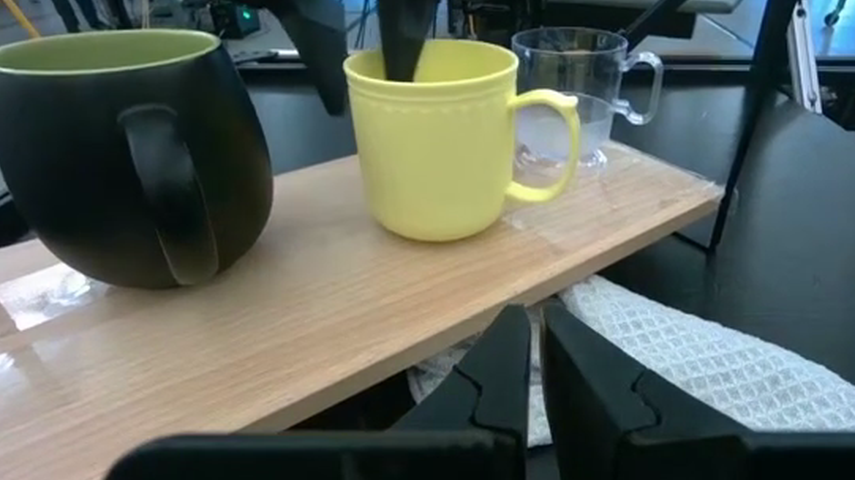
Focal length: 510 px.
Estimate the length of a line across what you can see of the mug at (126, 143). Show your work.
Real span ≈ 12.6 cm
Endpoints: (111, 32), (147, 287)
Apparent span = √((147 - 111)² + (287 - 32)²) = 258 px
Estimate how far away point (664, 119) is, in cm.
55.8
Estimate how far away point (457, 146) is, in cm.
24.0
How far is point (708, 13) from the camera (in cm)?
84.9
